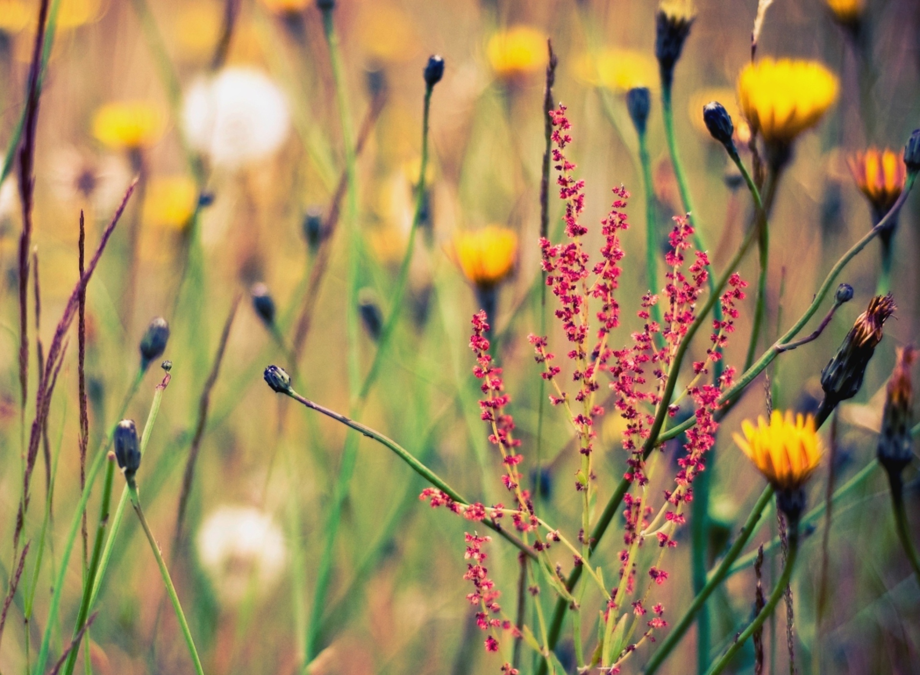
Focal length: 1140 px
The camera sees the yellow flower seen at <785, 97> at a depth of 12.1 inches.
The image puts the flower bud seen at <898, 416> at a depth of 10.0 inches.
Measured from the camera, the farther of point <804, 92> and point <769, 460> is point <804, 92>.
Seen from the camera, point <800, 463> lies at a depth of 9.8 inches.
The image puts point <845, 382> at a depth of 10.7 inches.
